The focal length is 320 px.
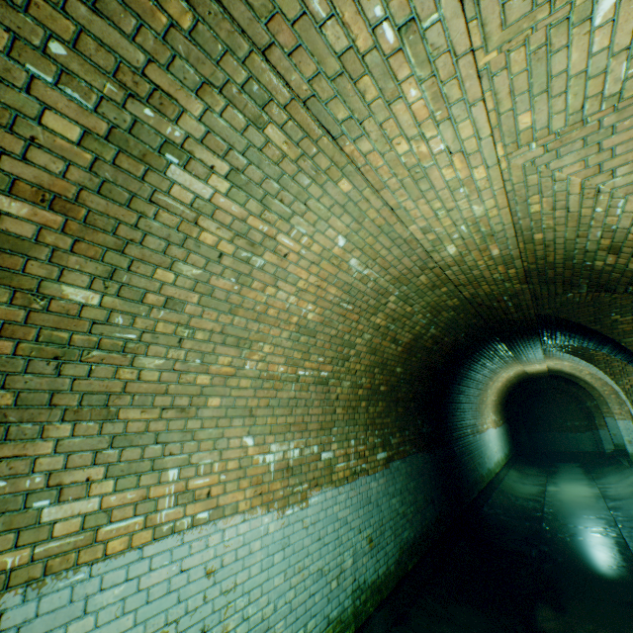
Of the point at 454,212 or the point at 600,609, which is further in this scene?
the point at 600,609

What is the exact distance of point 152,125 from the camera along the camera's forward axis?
168 centimetres

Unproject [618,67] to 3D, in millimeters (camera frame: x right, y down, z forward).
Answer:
(1715, -1411, 1796)

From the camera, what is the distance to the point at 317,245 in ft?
9.50

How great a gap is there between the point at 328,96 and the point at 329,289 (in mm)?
1929

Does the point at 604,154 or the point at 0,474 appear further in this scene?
the point at 604,154

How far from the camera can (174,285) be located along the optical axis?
90.5 inches

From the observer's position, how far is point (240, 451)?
3018 mm

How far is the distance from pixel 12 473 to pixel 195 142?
2117 millimetres

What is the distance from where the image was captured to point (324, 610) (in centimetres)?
347

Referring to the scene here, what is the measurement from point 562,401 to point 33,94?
24409mm

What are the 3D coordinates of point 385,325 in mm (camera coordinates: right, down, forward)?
(1016, 139, 4680)

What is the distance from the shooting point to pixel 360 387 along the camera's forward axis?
4.87 m

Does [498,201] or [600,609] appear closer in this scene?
[498,201]

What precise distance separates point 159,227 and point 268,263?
3.01 feet

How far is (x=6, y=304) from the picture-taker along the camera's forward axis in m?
1.69

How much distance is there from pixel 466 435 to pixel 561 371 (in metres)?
8.91

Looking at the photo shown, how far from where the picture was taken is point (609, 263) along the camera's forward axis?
3.58 m

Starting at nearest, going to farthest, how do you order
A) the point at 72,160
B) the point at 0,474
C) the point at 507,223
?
the point at 72,160
the point at 0,474
the point at 507,223

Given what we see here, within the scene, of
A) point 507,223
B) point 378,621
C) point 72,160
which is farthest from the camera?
point 378,621

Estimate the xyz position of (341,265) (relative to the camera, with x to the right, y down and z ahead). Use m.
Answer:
(0.26, -0.52, 3.26)

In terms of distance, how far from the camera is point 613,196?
252cm

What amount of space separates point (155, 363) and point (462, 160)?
266 cm
